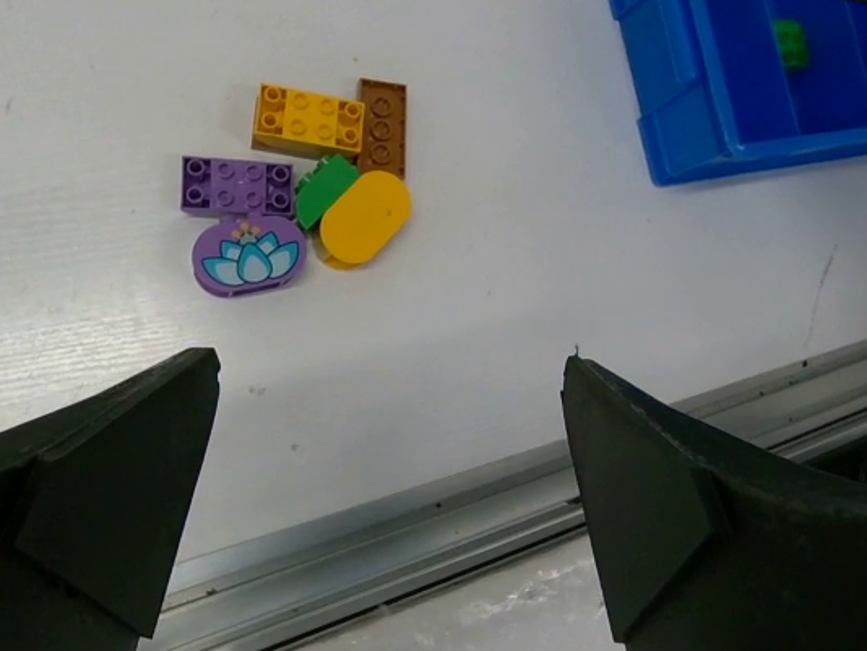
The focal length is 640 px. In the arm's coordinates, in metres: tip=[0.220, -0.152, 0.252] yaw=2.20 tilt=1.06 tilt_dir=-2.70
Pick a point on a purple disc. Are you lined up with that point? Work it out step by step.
Purple disc: pixel (252, 254)
Where the gripper would land if lowered straight down: (268, 380)
Offset right in the picture ≈ -0.016 m
Offset up in the picture ≈ 0.068 m
Picture right, in the arm's axes = (cos(yaw), sin(yaw)) = (cos(2.20), sin(2.20)) = (-0.589, 0.808)
Picture up, in the arm's axes = (-sin(yaw), cos(yaw)) = (-0.808, -0.589)
Move = offset right × picture right + offset up × picture up = -0.016 × (-0.589, 0.808) + 0.068 × (-0.808, -0.589) = (-0.046, -0.053) m
Target = tip + move = (0.220, -0.152) + (-0.046, -0.053) = (0.174, -0.205) m
Distance to move = √((-0.046)² + (-0.053)²) = 0.070 m
Lined up (within 0.02 m)? 0.070 ≥ 0.02, so no
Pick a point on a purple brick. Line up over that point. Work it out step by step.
Purple brick: pixel (219, 185)
Where the gripper would land if lowered straight down: (268, 380)
Offset right in the picture ≈ -0.034 m
Offset up in the picture ≈ 0.109 m
Picture right, in the arm's axes = (cos(yaw), sin(yaw)) = (cos(2.20), sin(2.20)) = (-0.589, 0.808)
Picture up, in the arm's axes = (-sin(yaw), cos(yaw)) = (-0.808, -0.589)
Move = offset right × picture right + offset up × picture up = -0.034 × (-0.589, 0.808) + 0.109 × (-0.808, -0.589) = (-0.068, -0.092) m
Target = tip + move = (0.220, -0.152) + (-0.068, -0.092) = (0.152, -0.244) m
Distance to move = √((-0.068)² + (-0.092)²) = 0.114 m
Already lined up (within 0.02 m)? 0.114 ≥ 0.02, so no
